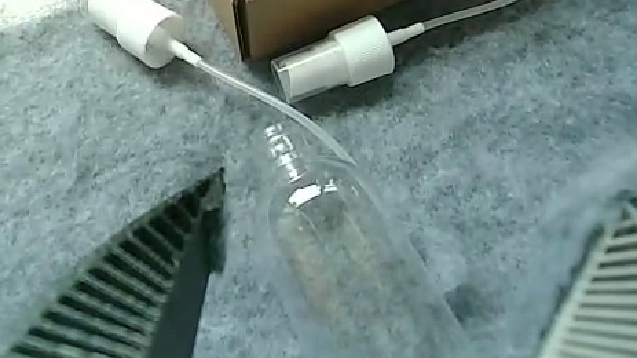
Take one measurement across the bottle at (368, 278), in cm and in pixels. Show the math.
Physical size ≈ 4.6 cm
Endpoints: (292, 322), (414, 253)
Size in pixels = √((414 − 292)² + (322 − 253)²) = 140 px
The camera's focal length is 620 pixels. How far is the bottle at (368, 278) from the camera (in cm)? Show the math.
Distance from the camera = focal length × physical size ÷ size in pixels = 620 × 4.6 ÷ 140 = 20.4 cm
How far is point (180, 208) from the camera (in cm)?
12.2
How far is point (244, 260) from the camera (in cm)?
20.9
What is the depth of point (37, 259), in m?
0.215
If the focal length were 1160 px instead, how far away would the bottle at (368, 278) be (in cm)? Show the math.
Distance from the camera = focal length × physical size ÷ size in pixels = 1160 × 4.6 ÷ 140 = 38.1 cm
